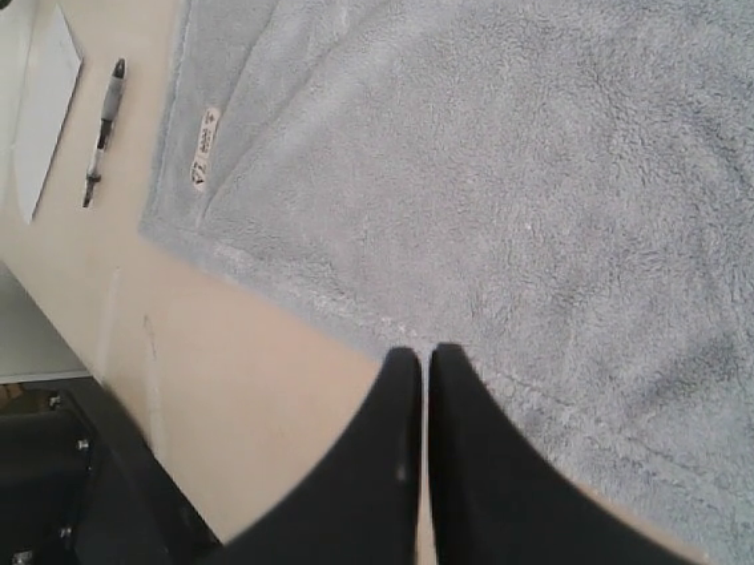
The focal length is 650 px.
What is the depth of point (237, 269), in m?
0.392
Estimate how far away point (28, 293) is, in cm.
67.6
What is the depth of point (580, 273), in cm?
23.4
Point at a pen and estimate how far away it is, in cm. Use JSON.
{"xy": [104, 128], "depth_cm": 57.2}
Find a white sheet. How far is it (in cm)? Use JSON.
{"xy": [44, 93], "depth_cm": 71.8}
